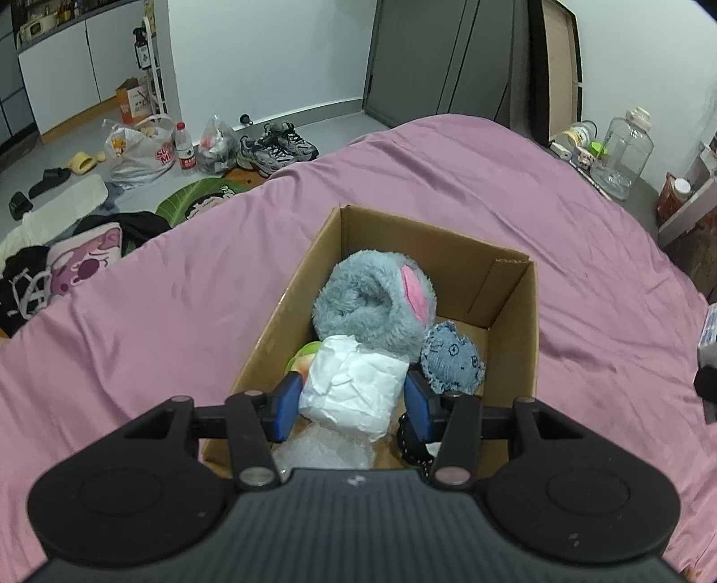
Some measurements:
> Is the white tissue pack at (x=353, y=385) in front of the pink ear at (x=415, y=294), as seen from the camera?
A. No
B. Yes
B
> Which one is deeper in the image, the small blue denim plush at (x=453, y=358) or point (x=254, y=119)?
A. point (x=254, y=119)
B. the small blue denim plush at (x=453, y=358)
A
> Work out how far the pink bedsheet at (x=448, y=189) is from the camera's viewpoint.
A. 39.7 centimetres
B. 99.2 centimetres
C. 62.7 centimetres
A
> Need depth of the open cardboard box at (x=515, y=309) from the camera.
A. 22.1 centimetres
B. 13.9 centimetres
A
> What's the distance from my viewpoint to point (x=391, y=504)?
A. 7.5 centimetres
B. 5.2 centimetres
B
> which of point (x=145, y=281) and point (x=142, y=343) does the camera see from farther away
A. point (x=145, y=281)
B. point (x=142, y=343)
A
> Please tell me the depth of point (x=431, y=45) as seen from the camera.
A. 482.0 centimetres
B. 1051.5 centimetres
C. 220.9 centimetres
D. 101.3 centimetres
D
